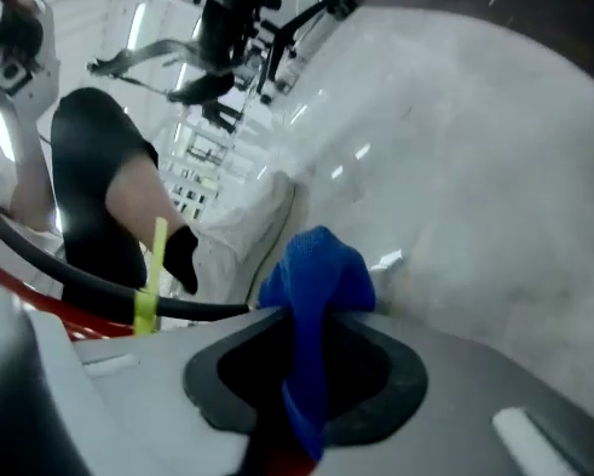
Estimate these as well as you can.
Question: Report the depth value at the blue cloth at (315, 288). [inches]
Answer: 3.9

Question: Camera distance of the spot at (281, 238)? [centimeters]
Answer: 26.6

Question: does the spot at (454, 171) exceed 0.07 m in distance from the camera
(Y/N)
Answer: Y

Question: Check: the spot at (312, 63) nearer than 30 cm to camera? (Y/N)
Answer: N

